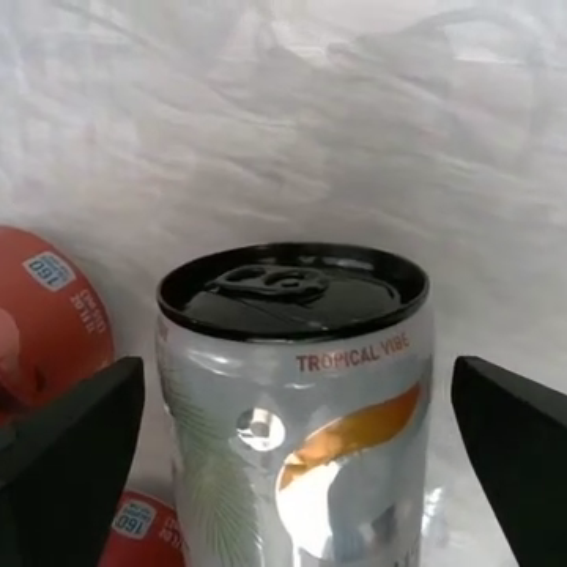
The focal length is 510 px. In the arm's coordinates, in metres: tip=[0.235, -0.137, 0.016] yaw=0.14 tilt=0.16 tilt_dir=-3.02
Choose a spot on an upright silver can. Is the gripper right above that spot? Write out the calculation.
Upright silver can: at (293, 413)
Spot straight below the gripper: (294, 377)
Error right in the image ≈ 0.002 m
Error up in the image ≈ 0.007 m, after correcting for the viewing angle (in raw pixels, the point is below the landing spot)
Image right, in the arm's axes = (cos(yaw), sin(yaw)) = (cos(0.14), sin(0.14)) = (0.990, 0.140)
Image up, in the arm's axes = (-sin(yaw), cos(yaw)) = (-0.140, 0.990)
Move = error right × image right + error up × image up = 0.002 × (0.990, 0.140) + 0.007 × (-0.140, 0.990) = (0.001, 0.007) m
Goal = tip + move = (0.235, -0.137) + (0.001, 0.007) = (0.236, -0.130) m
Length of the move = √(0.001² + 0.007²) = 0.007 m
Lined up (within 0.02 m)? 0.007 < 0.02, so yes
